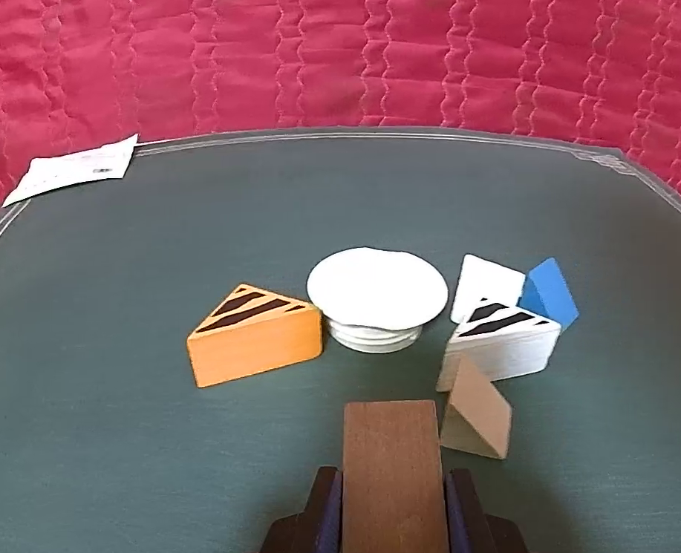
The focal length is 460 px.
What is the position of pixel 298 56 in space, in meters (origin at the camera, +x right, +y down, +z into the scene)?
(-0.054, -0.262, 0.494)

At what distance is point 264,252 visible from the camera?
0.950 feet

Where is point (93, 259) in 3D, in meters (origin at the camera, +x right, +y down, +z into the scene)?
(-0.174, -0.019, 0.290)

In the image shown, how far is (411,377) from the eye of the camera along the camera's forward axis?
200mm

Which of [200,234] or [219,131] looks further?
[219,131]

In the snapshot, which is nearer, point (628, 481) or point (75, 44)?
point (628, 481)

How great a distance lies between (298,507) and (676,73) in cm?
74.0

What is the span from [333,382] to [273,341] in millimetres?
32

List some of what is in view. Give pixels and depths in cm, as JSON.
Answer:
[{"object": "brown plank", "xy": [393, 499], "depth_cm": 10.6}]

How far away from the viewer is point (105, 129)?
0.50m

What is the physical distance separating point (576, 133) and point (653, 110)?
0.14 m

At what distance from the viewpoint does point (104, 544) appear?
12.7 centimetres

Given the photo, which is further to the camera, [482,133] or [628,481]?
[482,133]

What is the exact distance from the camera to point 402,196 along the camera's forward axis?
36.5 centimetres

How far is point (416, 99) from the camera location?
0.53m

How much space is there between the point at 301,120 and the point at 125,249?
0.30 meters

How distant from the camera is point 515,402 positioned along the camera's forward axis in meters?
0.19

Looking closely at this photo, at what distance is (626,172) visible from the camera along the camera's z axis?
487 millimetres
